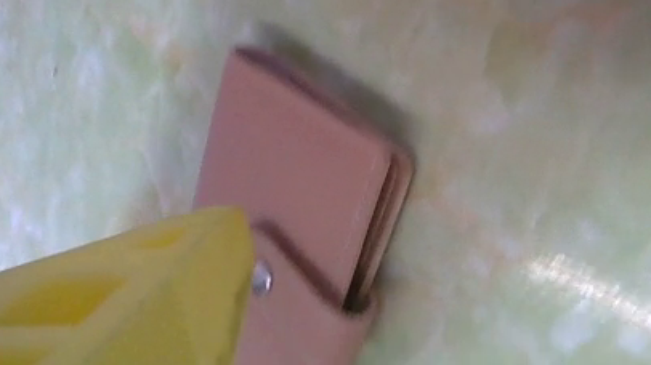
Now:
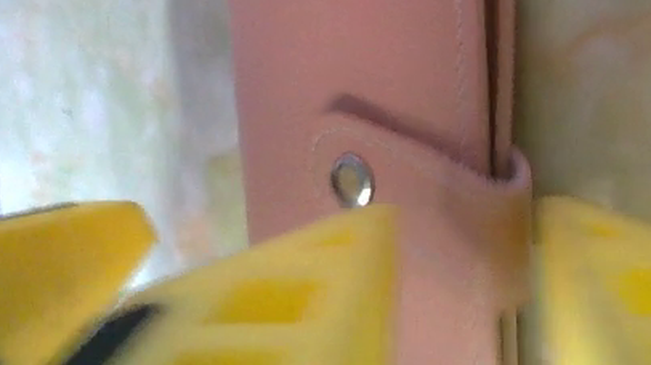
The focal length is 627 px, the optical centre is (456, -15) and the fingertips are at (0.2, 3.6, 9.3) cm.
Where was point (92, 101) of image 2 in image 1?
[89, 63]
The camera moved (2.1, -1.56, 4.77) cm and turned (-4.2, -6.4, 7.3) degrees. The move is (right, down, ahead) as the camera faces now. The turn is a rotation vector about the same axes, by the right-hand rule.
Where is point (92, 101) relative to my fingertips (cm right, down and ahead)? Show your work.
Match in image 1: (89, 63)
Lens distortion: small
Without the rotation = (89, 63) rotated by (4.2, 6.4, -7.3) degrees = (189, 52)
Shift in x = 189 - 92 = 97 px
Pixels from centre = 189 - 456 = -267 px
Depth = (focal length * move right - pixels from centre * move ahead) / shift = (627 * 2.1 - (-267) * 4.77) / 97 = (1316.7 - (-1273.59)) / 97 = 2590.29 / 97 = 26.7 cm
Right of the camera ~ -15.7 cm
Down from the camera ~ 5.0 cm
From the fingertips = (right, down, depth) - fingertips = (-15.7, 5.0, 26.7) - (0.2, 3.6, 9.3) = (-15.9, 1.4, 17.4) cm
Between the fingers? no
